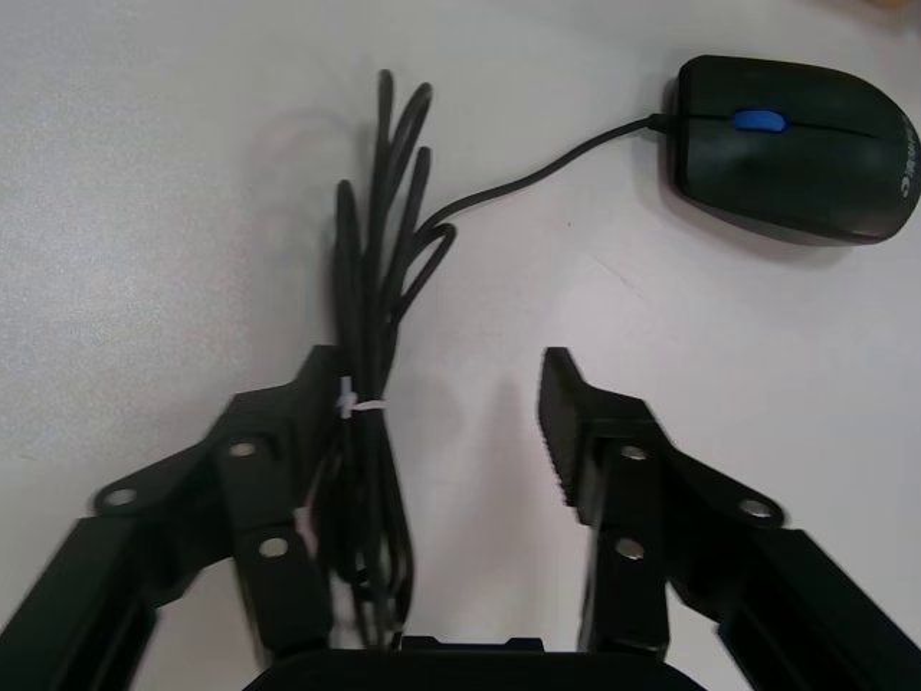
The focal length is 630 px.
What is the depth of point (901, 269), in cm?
23.4
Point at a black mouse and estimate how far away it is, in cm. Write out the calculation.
Pixel: (799, 144)
Opposite edges: (775, 224), (813, 66)
Size in the image = √((813 - 775)² + (224 - 66)²) = 163 px
Physical size ≈ 5.5 cm
Distance from the camera = focal length · physical size / size in the image = 630 · 5.5 / 163 = 21.3 cm
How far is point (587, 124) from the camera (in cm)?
20.6
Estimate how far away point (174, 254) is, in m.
0.171
